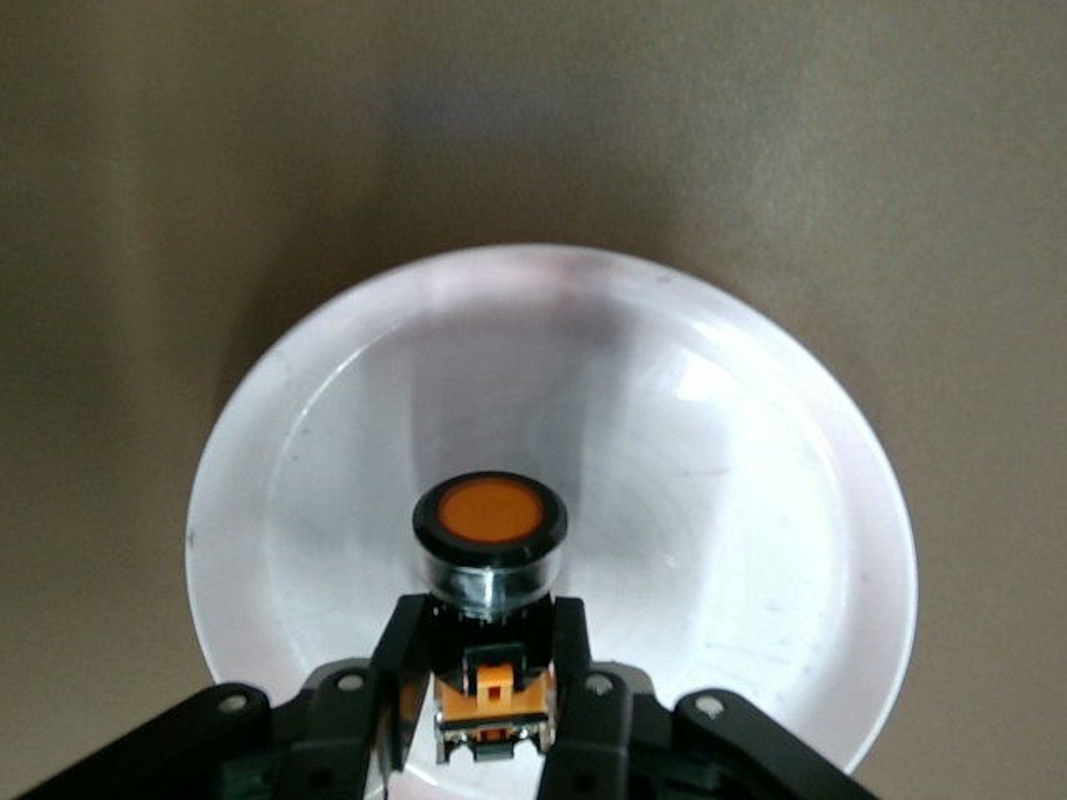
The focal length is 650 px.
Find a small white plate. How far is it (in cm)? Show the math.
Location: (739, 557)
Edges: (206, 451), (908, 531)
Span in pixels = √((908 − 206)² + (531 − 451)²) = 707 px
Actual span ≈ 17.2 cm
Distance from the camera = focal length × actual span ÷ span in pixels = 650 × 17.2 ÷ 707 = 15.8 cm
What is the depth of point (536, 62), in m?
0.147
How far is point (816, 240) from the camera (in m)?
0.153
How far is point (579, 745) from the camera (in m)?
0.095
